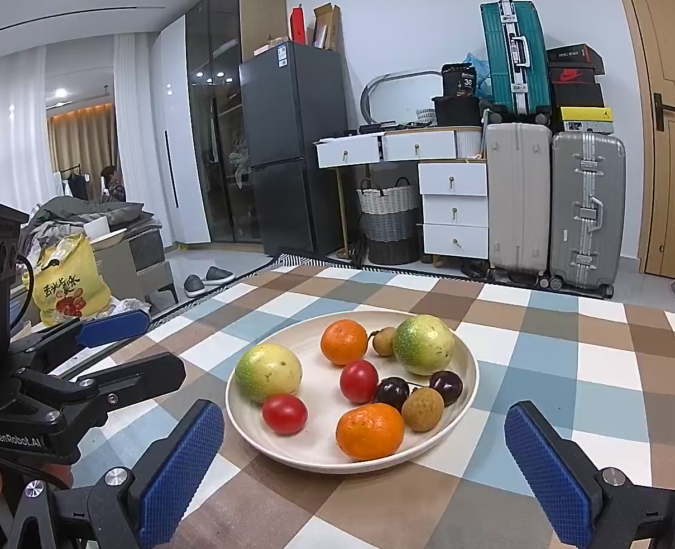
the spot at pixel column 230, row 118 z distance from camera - 283.7 centimetres
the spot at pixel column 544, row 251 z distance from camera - 157.2 centimetres
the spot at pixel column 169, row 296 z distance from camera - 213.9 centimetres
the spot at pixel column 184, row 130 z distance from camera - 316.7 centimetres
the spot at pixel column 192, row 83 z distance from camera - 297.0 centimetres
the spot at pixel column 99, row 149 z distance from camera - 386.7 centimetres
